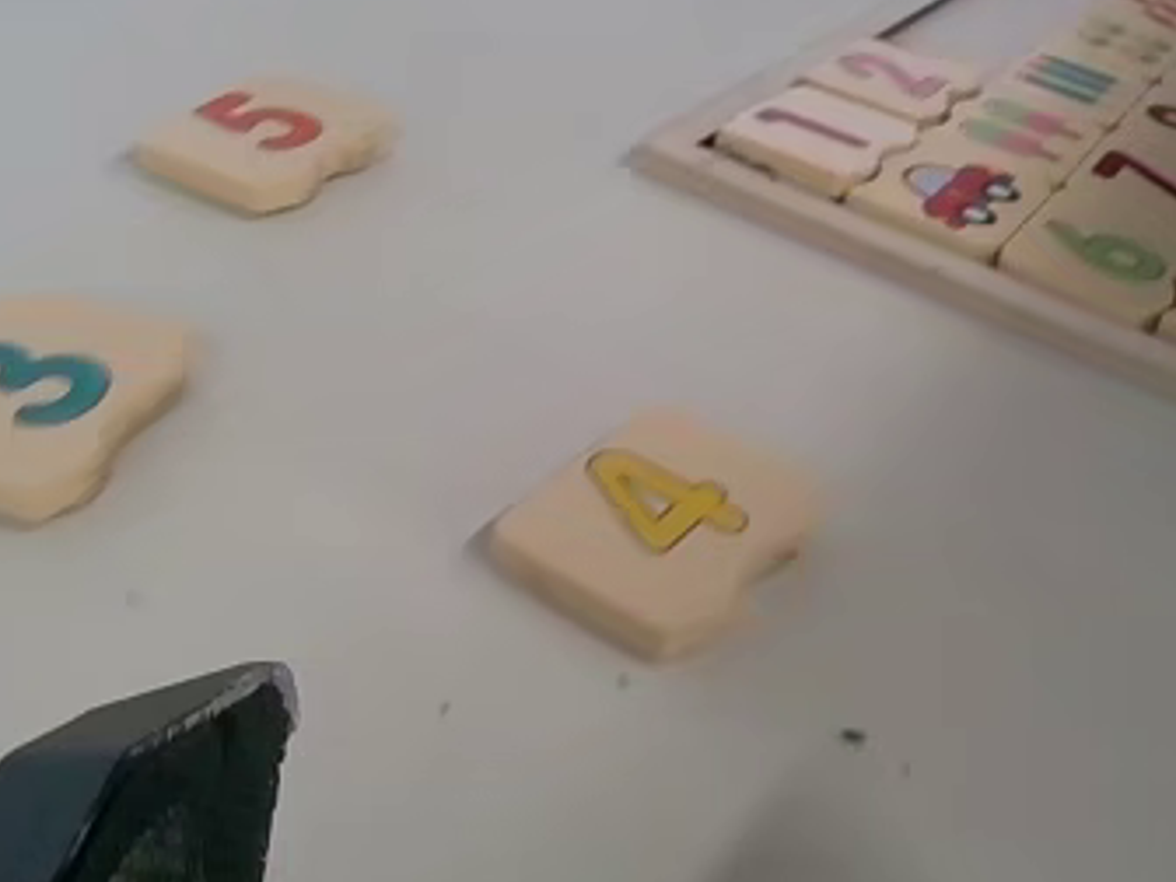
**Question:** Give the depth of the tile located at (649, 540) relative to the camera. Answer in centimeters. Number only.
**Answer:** 16.0

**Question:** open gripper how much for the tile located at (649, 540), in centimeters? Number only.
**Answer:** 2.7

